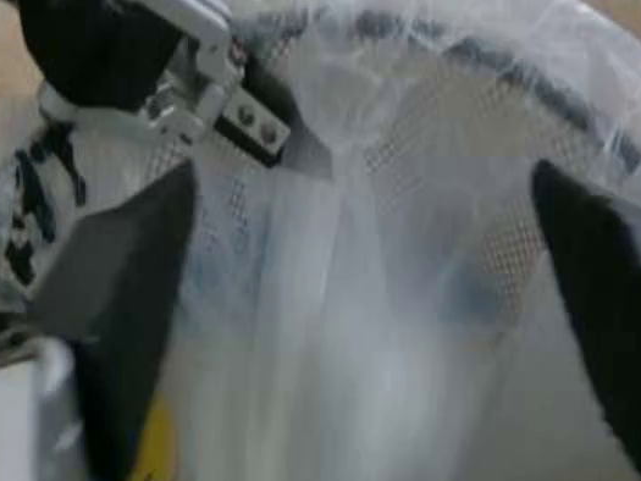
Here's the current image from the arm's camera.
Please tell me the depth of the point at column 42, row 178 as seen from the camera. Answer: About 0.15 m.
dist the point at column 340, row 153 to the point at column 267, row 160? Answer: Estimated: 0.02 m.
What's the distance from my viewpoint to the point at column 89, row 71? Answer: Roughly 0.13 m from the viewpoint.
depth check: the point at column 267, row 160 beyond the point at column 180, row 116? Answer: yep
